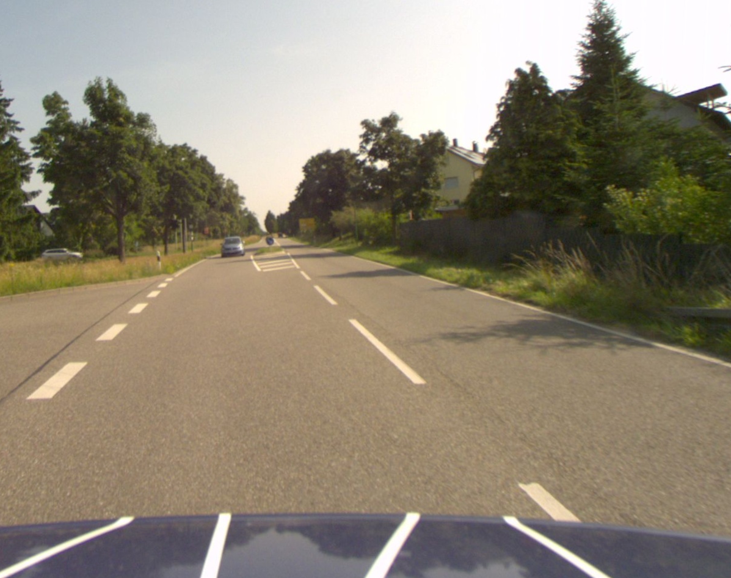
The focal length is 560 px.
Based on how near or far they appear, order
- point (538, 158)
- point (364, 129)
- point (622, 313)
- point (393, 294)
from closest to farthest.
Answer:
point (622, 313), point (393, 294), point (538, 158), point (364, 129)

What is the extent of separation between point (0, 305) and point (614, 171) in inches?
653

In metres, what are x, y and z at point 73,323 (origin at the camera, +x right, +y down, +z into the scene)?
(-5.63, 0.73, 9.83)

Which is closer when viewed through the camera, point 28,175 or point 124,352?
point 124,352

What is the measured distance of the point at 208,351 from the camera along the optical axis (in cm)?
762

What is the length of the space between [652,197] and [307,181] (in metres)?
47.0

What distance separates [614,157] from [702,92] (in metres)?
35.2

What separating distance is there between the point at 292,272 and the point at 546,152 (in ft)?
31.4

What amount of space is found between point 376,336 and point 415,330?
88 centimetres

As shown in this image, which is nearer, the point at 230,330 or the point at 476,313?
the point at 230,330

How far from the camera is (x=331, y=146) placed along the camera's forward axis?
57.5 meters

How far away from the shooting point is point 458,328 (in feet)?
30.9

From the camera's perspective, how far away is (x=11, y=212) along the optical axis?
116 feet

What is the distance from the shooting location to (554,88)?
2206cm

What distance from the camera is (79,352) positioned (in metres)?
7.43

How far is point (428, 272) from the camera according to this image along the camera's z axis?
1800 cm

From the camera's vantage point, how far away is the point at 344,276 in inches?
724

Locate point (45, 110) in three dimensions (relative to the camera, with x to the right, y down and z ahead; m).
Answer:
(-16.47, -9.14, 25.14)

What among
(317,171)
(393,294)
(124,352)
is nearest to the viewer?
(124,352)

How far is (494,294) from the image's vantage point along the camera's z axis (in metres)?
13.1

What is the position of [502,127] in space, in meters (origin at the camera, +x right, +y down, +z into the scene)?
(4.75, -6.01, 21.99)

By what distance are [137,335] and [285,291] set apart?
5.96m

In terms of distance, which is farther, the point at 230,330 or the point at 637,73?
the point at 637,73
